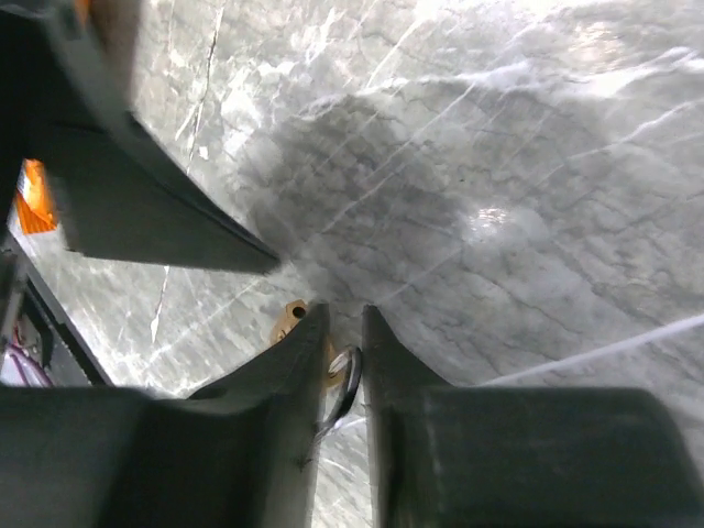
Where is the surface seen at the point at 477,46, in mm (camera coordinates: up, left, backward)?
(58, -32, -116)

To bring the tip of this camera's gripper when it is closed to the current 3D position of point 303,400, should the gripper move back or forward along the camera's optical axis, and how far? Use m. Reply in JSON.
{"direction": "back", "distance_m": 0.034}

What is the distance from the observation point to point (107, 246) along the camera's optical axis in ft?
0.519

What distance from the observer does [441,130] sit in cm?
12.8

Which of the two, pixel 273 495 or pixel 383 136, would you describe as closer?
pixel 273 495

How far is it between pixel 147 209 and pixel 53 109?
42 mm

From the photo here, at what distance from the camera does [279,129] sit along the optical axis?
0.551 feet

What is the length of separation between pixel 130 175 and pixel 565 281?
12.8 cm

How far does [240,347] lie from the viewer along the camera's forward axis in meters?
0.226

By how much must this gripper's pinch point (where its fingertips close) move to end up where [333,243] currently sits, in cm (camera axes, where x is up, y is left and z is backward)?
(2.5, 0.5, -1.7)

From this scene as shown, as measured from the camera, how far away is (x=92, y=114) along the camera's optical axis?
10.8 cm

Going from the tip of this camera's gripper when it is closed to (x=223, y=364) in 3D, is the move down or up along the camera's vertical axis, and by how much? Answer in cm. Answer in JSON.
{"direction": "down", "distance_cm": 3.9}

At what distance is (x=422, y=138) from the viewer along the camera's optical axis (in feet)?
0.434

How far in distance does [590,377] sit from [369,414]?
8.9 centimetres

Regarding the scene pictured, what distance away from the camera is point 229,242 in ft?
0.537

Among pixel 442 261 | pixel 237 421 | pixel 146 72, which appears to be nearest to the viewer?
pixel 237 421

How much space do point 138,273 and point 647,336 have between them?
10.79 inches

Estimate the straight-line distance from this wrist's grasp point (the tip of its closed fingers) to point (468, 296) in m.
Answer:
0.042

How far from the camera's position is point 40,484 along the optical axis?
0.099 ft

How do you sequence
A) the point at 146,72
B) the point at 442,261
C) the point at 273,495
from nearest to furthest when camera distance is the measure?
the point at 273,495
the point at 442,261
the point at 146,72

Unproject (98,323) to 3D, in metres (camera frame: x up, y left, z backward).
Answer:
(-0.050, 0.212, -0.347)

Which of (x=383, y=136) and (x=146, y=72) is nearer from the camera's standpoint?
(x=383, y=136)

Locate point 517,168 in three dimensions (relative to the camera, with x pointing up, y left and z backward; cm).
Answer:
(2.5, -4.3, -11.8)

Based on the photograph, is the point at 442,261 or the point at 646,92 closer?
the point at 646,92

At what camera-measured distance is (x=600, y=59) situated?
10.0cm

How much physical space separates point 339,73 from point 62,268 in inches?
13.41

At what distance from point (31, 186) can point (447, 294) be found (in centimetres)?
22.8
